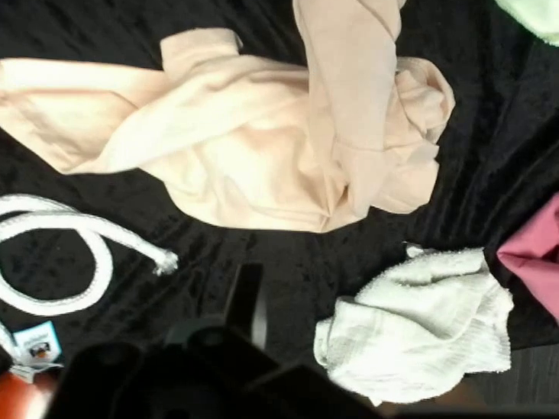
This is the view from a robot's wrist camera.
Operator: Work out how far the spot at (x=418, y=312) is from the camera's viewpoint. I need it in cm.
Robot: Approximately 49.6cm.
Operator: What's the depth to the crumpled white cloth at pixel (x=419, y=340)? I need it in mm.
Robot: Roughly 497mm.
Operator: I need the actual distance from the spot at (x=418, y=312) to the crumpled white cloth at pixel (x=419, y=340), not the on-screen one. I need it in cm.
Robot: Looks like 2.5cm.
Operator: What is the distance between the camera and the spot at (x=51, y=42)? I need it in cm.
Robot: I'd estimate 42.0cm.
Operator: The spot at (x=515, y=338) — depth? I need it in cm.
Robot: Somewhere near 57.5cm.
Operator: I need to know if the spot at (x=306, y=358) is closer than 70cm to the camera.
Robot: Yes
